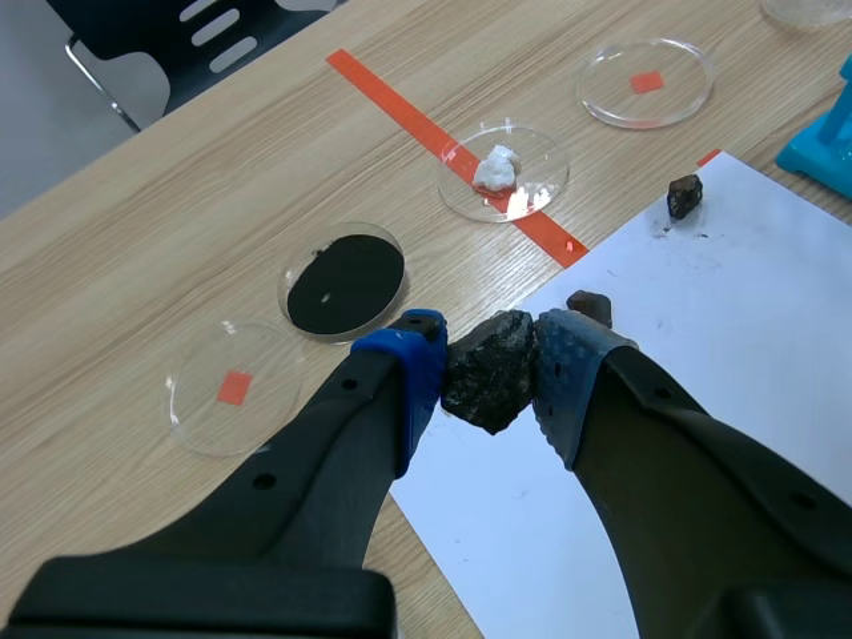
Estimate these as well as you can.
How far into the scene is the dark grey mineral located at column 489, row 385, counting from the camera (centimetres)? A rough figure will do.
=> 13 cm
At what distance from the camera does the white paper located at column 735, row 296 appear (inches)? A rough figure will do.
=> 11 in
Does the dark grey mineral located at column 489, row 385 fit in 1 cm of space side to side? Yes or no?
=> No
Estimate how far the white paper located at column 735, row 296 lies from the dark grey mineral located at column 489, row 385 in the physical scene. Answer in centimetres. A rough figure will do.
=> 22 cm
